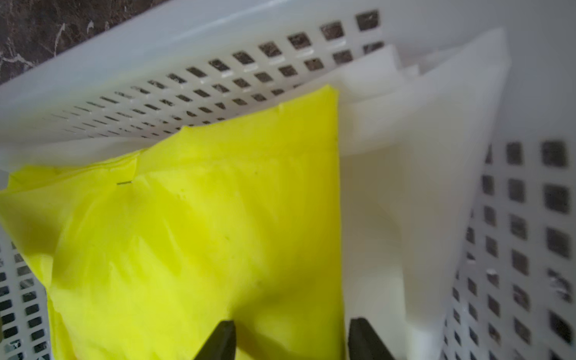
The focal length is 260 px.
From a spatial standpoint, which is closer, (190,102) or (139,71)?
(139,71)

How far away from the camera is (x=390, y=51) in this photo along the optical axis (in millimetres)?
79

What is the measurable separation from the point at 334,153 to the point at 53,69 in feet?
0.390

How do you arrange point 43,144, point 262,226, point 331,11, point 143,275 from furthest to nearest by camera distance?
1. point 43,144
2. point 143,275
3. point 262,226
4. point 331,11

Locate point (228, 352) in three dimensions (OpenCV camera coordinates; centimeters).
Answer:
(-2.0, 5.3, 8.3)

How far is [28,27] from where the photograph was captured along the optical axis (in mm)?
297

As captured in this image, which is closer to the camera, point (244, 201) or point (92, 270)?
point (244, 201)

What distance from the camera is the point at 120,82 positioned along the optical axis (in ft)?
0.331

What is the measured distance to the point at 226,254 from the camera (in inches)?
3.95

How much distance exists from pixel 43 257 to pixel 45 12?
0.266 meters

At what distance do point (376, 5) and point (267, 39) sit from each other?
32 mm

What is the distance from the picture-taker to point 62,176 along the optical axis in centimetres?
15.3

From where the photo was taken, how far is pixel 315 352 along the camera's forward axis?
90 mm

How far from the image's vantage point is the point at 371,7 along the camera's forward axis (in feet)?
0.229

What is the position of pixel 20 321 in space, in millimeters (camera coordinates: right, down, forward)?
(-216, 107, 205)

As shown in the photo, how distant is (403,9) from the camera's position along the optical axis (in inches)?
2.75

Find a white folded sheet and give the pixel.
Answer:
(421, 156)

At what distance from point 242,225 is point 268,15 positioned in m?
0.064
